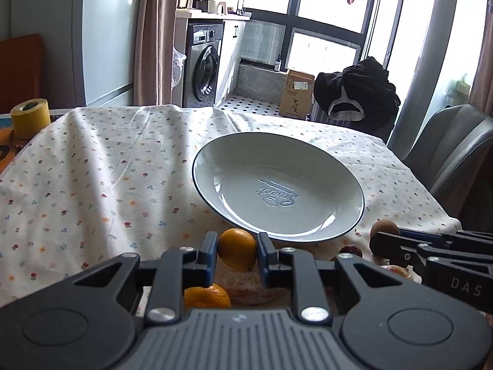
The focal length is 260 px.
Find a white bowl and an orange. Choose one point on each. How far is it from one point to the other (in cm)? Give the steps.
White bowl: at (281, 186), depth ≈ 33.2 cm
Orange: at (236, 243), depth ≈ 13.0 cm
Offset in the image plane ≈ 6.0 cm
Depth offset = 33.2 − 13.0 = 20.2 cm
Straight-line distance = √(offset in the image plane² + depth offset²) = √(6.0² + 20.2²) = 21.1 cm
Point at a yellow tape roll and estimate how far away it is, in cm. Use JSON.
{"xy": [30, 116], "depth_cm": 33.6}
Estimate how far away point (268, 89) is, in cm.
266.6
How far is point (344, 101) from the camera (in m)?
1.131
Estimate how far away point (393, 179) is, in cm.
40.4
